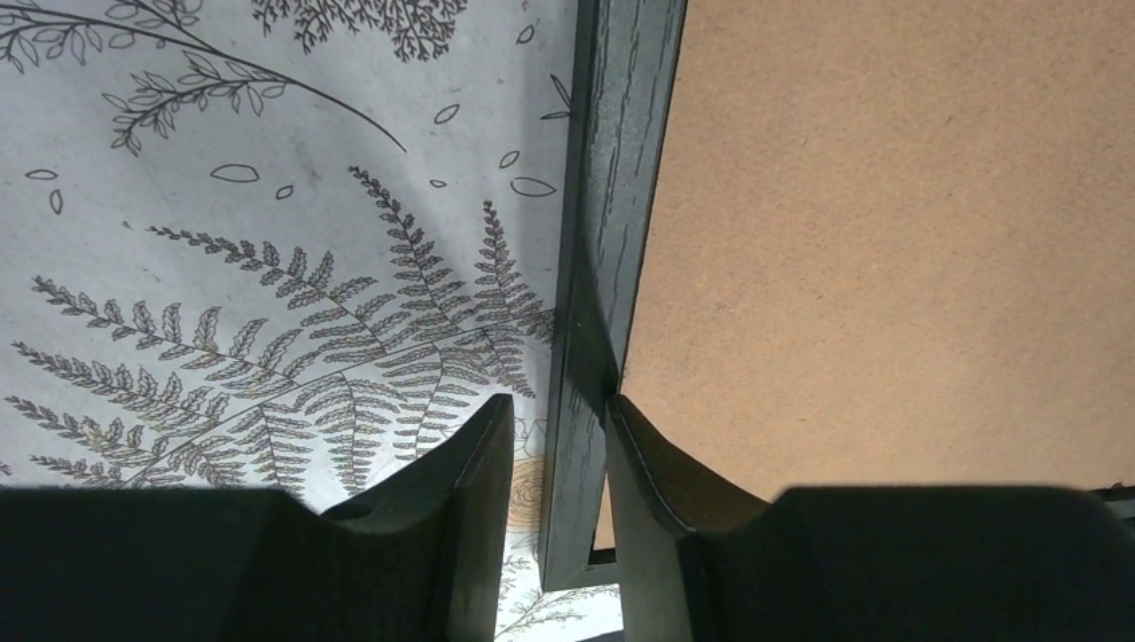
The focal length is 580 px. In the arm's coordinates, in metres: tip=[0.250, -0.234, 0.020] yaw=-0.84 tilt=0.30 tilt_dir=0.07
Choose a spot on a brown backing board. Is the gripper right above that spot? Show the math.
Brown backing board: pixel (885, 327)
Spot straight below the gripper: (557, 383)
Gap right in the image ~ 0.095 m
Gap up in the image ~ 0.007 m
Image right, in the arm's axes = (cos(yaw), sin(yaw)) = (cos(-0.84), sin(-0.84)) = (0.667, -0.745)
Image up, in the arm's axes = (-sin(yaw), cos(yaw)) = (0.745, 0.667)
Move = gap right * image right + gap up * image up = 0.095 * (0.667, -0.745) + 0.007 * (0.745, 0.667) = (0.069, -0.066) m
Goal = tip + move = (0.250, -0.234) + (0.069, -0.066) = (0.319, -0.300) m
Length of the move = sqrt(0.069**2 + (-0.066)**2) = 0.095 m
Lined up (within 0.02 m)? 0.095 >= 0.02, so no
